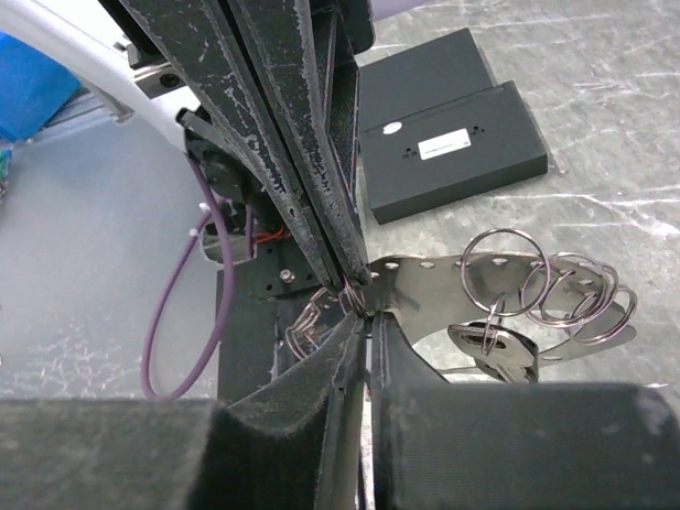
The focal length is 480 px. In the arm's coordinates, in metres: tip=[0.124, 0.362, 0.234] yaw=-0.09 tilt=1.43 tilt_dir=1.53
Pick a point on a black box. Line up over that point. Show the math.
Black box: at (461, 149)
Going straight down, the gripper lands at: (371, 322)
Offset right in the picture ≈ 0.014 m
Offset up in the picture ≈ 0.250 m
Picture right, in the arm's axes = (cos(yaw), sin(yaw)) = (cos(-0.09), sin(-0.09)) = (0.996, -0.090)
Picture up, in the arm's axes = (-sin(yaw), cos(yaw)) = (0.090, 0.996)
Move = offset right × picture right + offset up × picture up = 0.014 × (0.996, -0.090) + 0.250 × (0.090, 0.996) = (0.036, 0.248) m
Target = tip + move = (0.124, 0.362) + (0.036, 0.248) = (0.160, 0.610) m
Length of the move = √(0.036² + 0.248²) = 0.251 m
Lined up before the move (within 0.02 m)? 0.251 ≥ 0.02, so no
